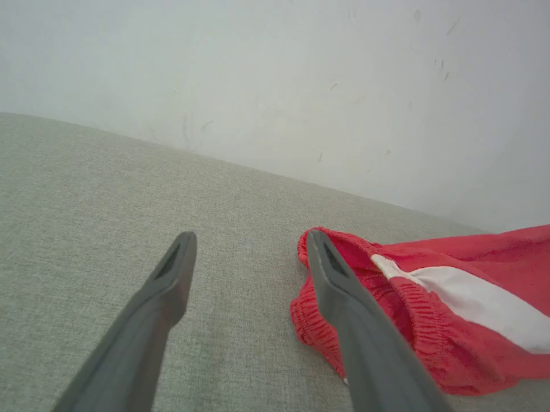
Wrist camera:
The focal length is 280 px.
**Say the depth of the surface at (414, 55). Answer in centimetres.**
Looks like 46.7 cm.

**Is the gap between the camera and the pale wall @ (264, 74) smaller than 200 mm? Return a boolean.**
False

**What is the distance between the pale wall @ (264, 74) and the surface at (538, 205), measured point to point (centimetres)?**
About 69.0 cm, straight-line.

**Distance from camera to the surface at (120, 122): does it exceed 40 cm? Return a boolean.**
True

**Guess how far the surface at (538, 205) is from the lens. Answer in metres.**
I'd estimate 0.659 m.

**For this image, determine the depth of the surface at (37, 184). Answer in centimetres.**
23.0 cm.

